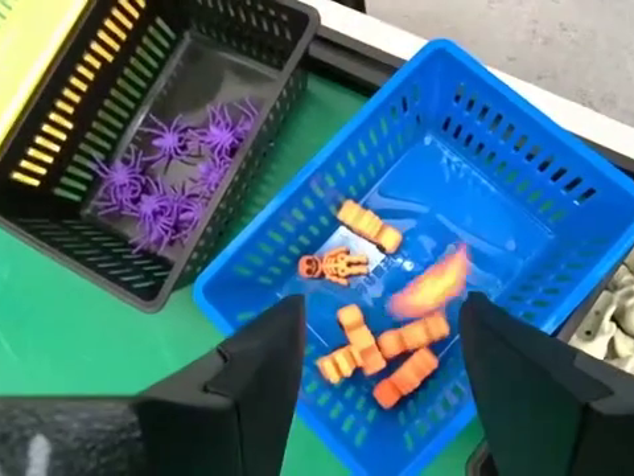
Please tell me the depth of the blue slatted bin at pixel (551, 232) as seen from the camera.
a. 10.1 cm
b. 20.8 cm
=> b
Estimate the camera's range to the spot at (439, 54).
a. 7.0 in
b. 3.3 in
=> a
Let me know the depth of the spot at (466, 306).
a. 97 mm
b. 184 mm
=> a
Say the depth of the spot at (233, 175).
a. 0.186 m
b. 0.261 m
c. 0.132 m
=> a
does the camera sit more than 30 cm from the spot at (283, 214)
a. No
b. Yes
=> a
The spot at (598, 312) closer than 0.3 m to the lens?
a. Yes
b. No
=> a
